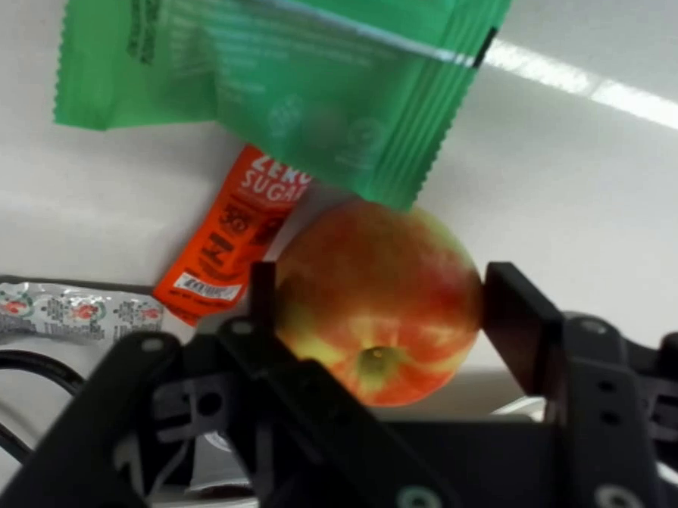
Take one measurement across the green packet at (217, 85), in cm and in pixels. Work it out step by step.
Physical size ≈ 10.0 cm
Opposite edges: (55, 85), (470, 85)
Apparent size = 470 − 55 = 415 px
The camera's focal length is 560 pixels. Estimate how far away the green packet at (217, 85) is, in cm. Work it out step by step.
Distance from the camera = focal length × physical size / apparent size = 560 × 10.0 / 415 = 13.5 cm
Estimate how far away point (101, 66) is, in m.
0.132
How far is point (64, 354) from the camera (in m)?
0.226
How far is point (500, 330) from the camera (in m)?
0.152
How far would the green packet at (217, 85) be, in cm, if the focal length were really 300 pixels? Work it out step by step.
Distance from the camera = focal length × physical size / apparent size = 300 × 10.0 / 415 = 7.2 cm
